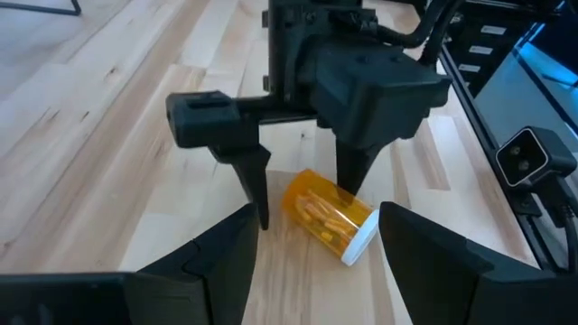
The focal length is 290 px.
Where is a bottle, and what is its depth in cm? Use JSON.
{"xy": [336, 217], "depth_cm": 21.4}
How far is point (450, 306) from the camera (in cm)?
6.6
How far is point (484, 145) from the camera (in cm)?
31.8
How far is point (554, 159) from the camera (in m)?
0.239
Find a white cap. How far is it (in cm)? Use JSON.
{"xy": [368, 229], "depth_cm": 20.2}
